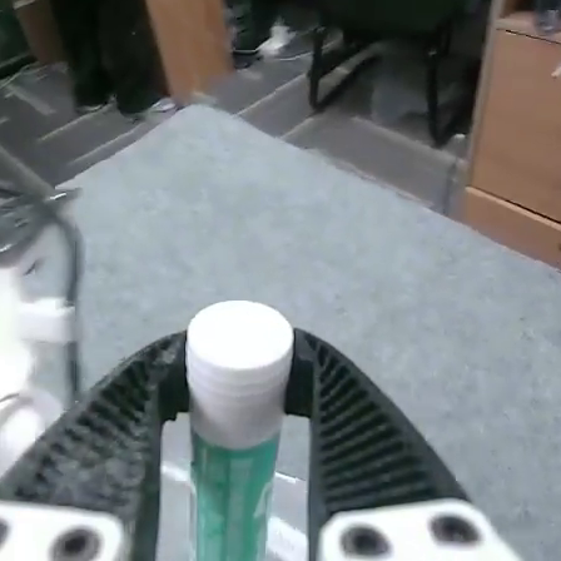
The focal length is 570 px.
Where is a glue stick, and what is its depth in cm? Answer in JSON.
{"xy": [241, 341], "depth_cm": 11.8}
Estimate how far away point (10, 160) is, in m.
1.803
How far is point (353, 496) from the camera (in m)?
0.085
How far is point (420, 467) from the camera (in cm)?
8.9
